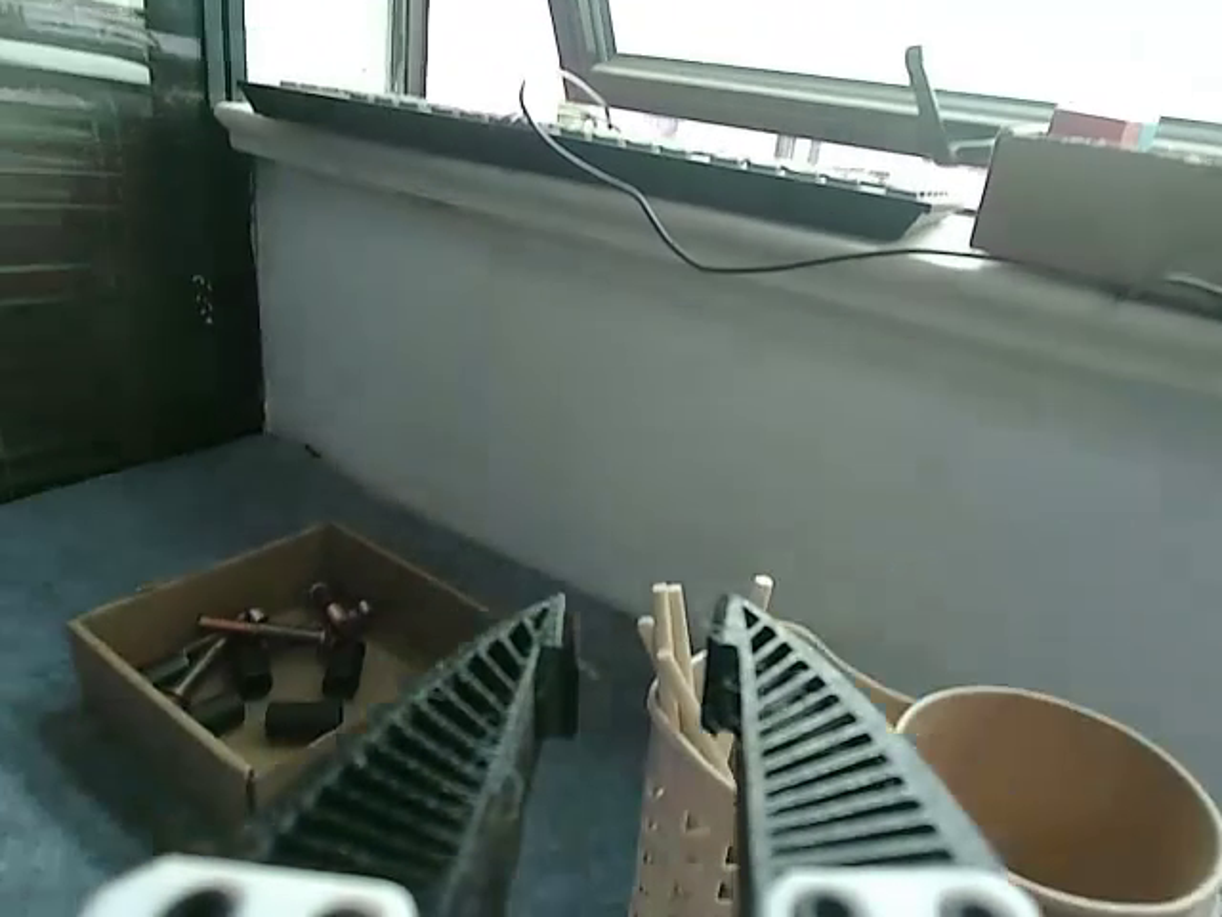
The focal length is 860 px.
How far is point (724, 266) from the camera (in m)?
0.415
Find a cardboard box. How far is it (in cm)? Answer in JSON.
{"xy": [235, 772], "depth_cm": 34.7}
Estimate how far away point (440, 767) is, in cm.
9.1
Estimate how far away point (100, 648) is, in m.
0.403
